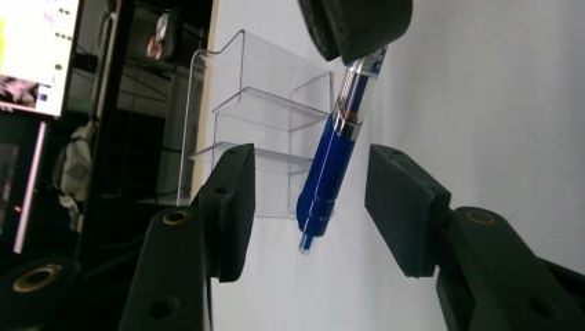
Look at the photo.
* **the point at (x=160, y=53) vs the point at (x=72, y=109) closest:** the point at (x=72, y=109)
* **the point at (x=109, y=228) z distance from camera:** 1.5 meters
* **distance camera to the point at (x=329, y=173):** 0.1 meters
* **the point at (x=109, y=228)–the point at (x=329, y=173) distance:** 1.7 meters
* **depth at the point at (x=69, y=71):** 1.4 meters
* **closest between the point at (x=458, y=269) and the point at (x=287, y=115):** the point at (x=458, y=269)
